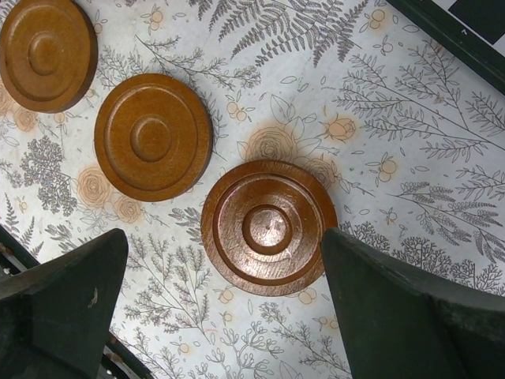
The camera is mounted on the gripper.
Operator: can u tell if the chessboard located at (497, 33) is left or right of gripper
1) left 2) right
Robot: 2) right
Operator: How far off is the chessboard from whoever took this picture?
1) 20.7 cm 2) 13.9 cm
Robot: 1) 20.7 cm
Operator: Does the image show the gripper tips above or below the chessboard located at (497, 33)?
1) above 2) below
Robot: 2) below
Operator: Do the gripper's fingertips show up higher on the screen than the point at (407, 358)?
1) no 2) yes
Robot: 2) yes
